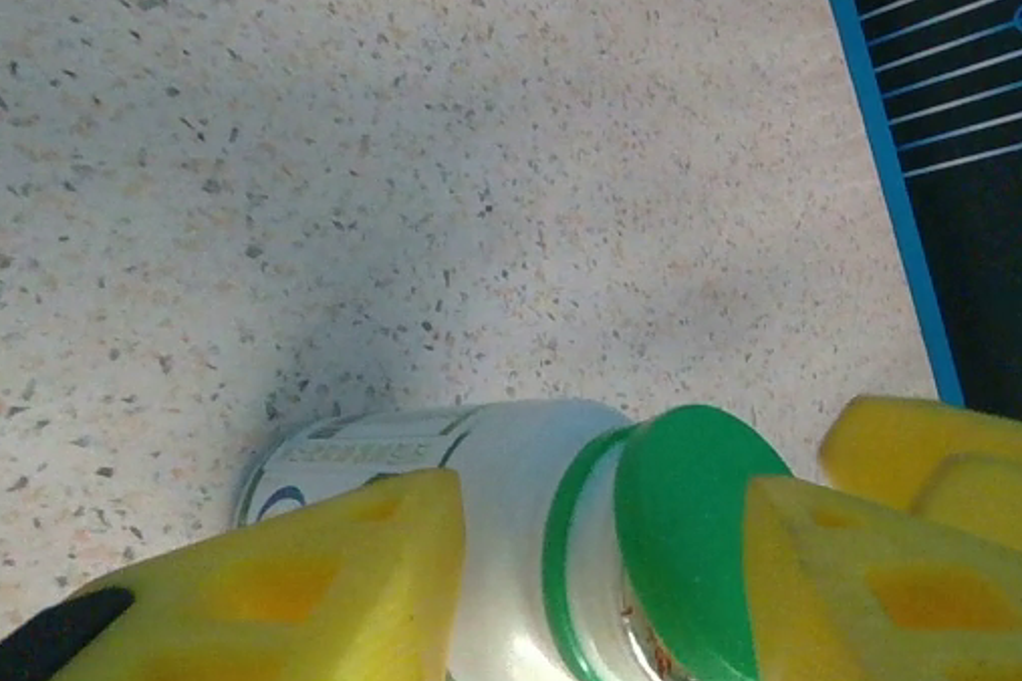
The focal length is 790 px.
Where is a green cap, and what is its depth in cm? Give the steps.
Pixel: (686, 468)
Edges: (677, 659), (712, 408)
Size in pixels = √((712 − 677)² + (659 − 408)²) = 253 px
True size ≈ 3.5 cm
Depth = focal length × true size / size in pixels = 790 × 3.5 / 253 = 10.9 cm
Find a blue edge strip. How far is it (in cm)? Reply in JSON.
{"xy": [857, 45], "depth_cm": 51.9}
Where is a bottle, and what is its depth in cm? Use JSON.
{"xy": [601, 581], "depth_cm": 10.6}
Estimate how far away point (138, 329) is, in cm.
16.1
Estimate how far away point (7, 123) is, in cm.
15.2
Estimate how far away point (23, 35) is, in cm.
15.7
